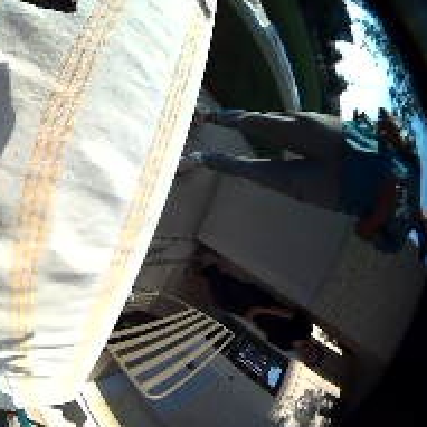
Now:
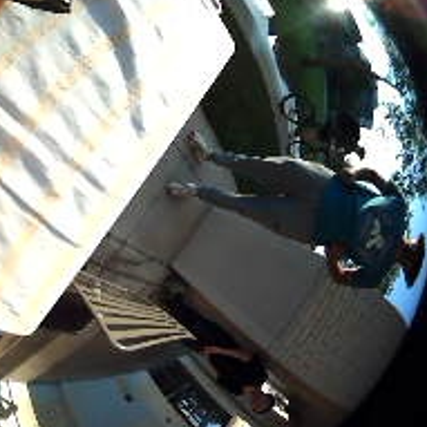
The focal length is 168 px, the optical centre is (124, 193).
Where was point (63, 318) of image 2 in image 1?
hidden
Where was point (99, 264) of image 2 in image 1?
hidden
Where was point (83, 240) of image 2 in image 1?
[79, 366]
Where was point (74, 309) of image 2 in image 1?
hidden
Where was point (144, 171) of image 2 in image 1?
[117, 306]
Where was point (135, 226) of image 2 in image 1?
hidden
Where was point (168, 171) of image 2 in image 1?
hidden
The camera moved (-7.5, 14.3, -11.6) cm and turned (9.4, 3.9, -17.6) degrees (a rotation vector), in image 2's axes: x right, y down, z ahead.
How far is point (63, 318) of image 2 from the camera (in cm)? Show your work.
Same point in image 1: hidden, so can't triangulate
Estimated depth: about 63.7 cm
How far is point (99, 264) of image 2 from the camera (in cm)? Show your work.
Same point in image 1: hidden, so can't triangulate
Estimated depth: about 120.0 cm
